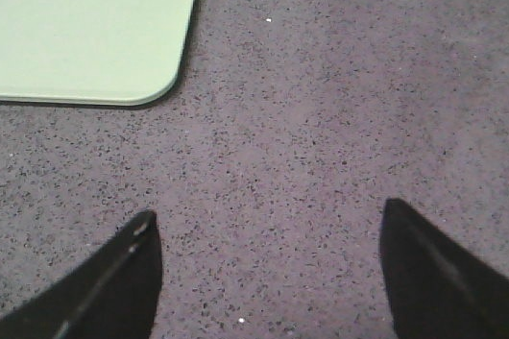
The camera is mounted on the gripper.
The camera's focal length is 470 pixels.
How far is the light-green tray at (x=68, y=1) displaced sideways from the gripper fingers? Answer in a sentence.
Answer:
Compared with the fingertips, the light-green tray at (x=68, y=1) sits off to the side by 19.0 cm to the left.
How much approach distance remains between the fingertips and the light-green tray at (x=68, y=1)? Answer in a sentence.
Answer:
The gripper's remaining advance to be level with the light-green tray at (x=68, y=1) is 35.2 cm.
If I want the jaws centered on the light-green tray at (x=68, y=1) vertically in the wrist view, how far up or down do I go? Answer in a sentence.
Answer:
Seen from the wrist camera, the light-green tray at (x=68, y=1) sits off the gripper axis vertically, at 1.1 cm up.
